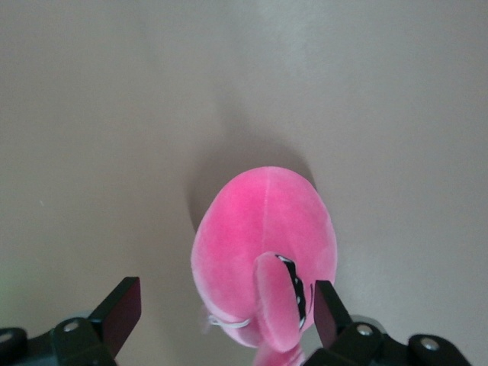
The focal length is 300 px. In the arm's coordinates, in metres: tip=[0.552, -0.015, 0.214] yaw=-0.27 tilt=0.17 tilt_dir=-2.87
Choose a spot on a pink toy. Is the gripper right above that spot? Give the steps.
Pink toy: at (264, 243)
Going straight down, the gripper lands at: (245, 250)
Offset right in the image ≈ 0.015 m
Offset up in the image ≈ 0.005 m
Image right, in the arm's axes = (cos(yaw), sin(yaw)) = (cos(-0.27), sin(-0.27)) = (0.964, -0.267)
Image up, in the arm's axes = (-sin(yaw), cos(yaw)) = (0.267, 0.964)
Move = offset right × image right + offset up × image up = 0.015 × (0.964, -0.267) + 0.005 × (0.267, 0.964) = (0.016, 0.001) m
Goal = tip + move = (0.552, -0.015) + (0.016, 0.001) = (0.568, -0.014) m
Length of the move = √(0.016² + 0.001²) = 0.016 m
Lined up (within 0.02 m)? 0.016 < 0.02, so yes
